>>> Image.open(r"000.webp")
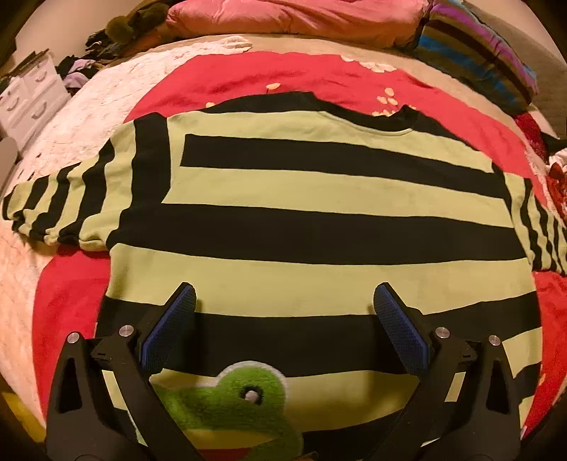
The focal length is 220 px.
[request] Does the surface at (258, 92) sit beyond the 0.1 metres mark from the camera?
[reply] yes
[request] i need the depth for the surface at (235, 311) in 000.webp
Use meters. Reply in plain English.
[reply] Measured from the camera, the surface at (235, 311) in 000.webp is 0.12 metres away.
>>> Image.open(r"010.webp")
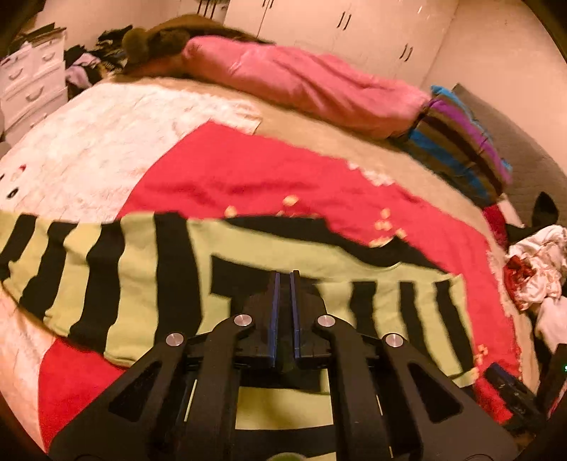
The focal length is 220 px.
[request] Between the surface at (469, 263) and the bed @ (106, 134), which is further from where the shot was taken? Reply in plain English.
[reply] In terms of distance to the camera, between the bed @ (106, 134) and the surface at (469, 263) the larger belongs to the surface at (469, 263).
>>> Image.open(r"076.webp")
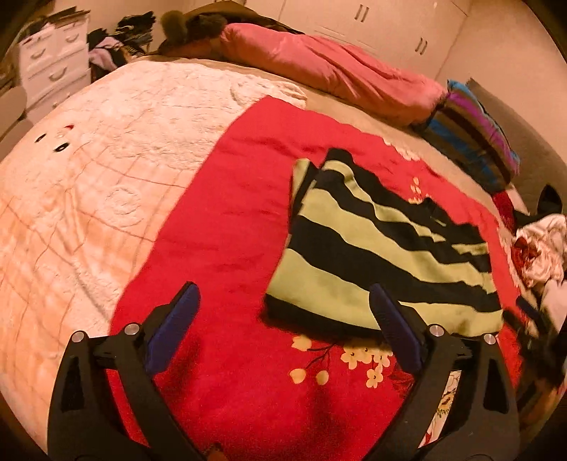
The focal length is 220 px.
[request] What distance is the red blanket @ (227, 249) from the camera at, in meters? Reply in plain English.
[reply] The distance from the camera to the red blanket @ (227, 249) is 0.20 metres.
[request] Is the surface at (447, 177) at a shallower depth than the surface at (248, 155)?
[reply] no
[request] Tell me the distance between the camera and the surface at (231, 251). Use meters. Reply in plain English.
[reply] As far as I can tell, the surface at (231, 251) is 0.20 metres from the camera.
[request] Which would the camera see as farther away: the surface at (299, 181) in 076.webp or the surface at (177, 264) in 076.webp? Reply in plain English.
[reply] Given the surface at (299, 181) in 076.webp and the surface at (177, 264) in 076.webp, the farther one from the lens is the surface at (299, 181) in 076.webp.
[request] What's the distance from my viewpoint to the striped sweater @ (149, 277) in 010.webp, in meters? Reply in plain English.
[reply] Measured from the camera, the striped sweater @ (149, 277) in 010.webp is 0.17 metres away.
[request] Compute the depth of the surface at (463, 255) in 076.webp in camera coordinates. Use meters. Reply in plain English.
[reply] From the lens, the surface at (463, 255) in 076.webp is about 0.27 metres away.
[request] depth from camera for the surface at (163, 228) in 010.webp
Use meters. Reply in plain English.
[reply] From the lens, the surface at (163, 228) in 010.webp is about 0.20 metres away.
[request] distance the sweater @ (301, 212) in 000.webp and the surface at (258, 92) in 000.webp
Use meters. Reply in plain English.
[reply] The Euclidean distance from the sweater @ (301, 212) in 000.webp to the surface at (258, 92) in 000.webp measures 0.19 metres.
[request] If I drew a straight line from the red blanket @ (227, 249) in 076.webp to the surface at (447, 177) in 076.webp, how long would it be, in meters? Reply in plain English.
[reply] Measured in 3D, the distance from the red blanket @ (227, 249) in 076.webp to the surface at (447, 177) in 076.webp is 0.72 metres.
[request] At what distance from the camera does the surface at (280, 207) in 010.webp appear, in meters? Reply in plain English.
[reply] The photo places the surface at (280, 207) in 010.webp at a depth of 0.29 metres.
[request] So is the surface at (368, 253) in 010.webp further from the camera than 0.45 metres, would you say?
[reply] no
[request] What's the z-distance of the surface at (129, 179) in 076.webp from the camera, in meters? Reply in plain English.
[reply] From where the picture was taken, the surface at (129, 179) in 076.webp is about 0.22 metres away.
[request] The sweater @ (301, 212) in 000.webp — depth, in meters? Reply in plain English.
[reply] The estimated depth of the sweater @ (301, 212) in 000.webp from the camera is 0.16 metres.
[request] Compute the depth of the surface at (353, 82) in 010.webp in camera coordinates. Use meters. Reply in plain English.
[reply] As far as I can tell, the surface at (353, 82) in 010.webp is 0.58 metres from the camera.
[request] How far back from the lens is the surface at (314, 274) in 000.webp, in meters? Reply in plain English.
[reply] The surface at (314, 274) in 000.webp sits 0.14 metres from the camera.
